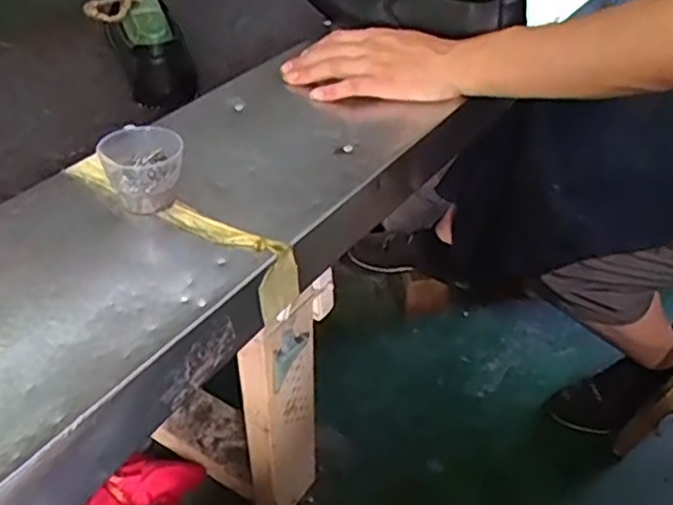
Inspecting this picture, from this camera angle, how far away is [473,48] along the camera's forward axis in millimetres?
690

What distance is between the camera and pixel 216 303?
1.549 ft

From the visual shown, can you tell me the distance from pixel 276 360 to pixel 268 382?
0.034 meters

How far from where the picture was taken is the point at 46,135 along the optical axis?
2.412ft

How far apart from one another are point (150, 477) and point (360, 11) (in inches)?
29.80

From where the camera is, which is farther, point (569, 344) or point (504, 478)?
point (569, 344)

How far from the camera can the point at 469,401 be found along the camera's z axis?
50.16 inches

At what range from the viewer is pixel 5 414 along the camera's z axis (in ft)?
1.328

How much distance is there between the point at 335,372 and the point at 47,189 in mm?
811

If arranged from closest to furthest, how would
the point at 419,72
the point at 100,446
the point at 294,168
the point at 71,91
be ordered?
the point at 100,446, the point at 294,168, the point at 419,72, the point at 71,91

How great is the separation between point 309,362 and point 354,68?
1.291 ft

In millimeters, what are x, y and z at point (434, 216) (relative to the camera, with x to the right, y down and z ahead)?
(210, -77, 1483)

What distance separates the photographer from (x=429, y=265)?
135.3 centimetres

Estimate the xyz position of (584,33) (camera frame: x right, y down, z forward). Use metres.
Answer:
(0.220, -0.194, 0.612)

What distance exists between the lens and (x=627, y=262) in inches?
34.50

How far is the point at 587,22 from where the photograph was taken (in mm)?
619

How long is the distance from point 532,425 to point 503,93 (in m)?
0.733

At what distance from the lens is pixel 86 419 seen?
398 mm

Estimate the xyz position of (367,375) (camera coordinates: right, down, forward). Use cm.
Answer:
(6.0, 23.3, 131.2)

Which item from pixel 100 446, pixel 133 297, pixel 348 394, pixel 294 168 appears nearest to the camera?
pixel 100 446

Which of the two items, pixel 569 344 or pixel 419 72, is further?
pixel 569 344

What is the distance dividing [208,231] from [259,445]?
481 mm
